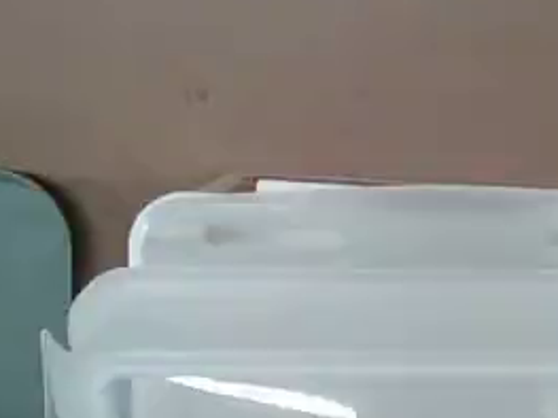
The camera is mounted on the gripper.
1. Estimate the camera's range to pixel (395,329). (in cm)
22.9 centimetres
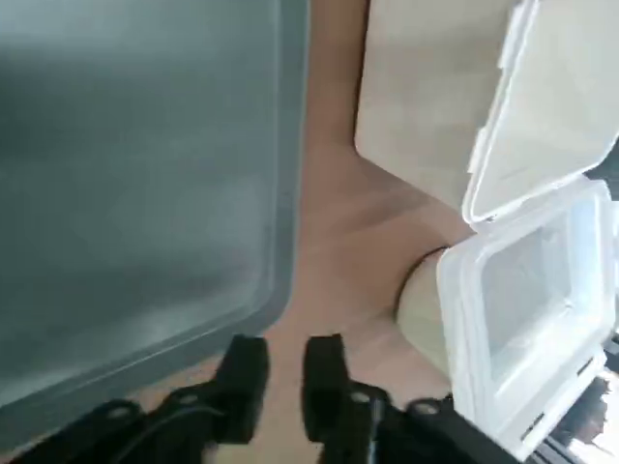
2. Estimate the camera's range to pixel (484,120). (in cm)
18.3 centimetres
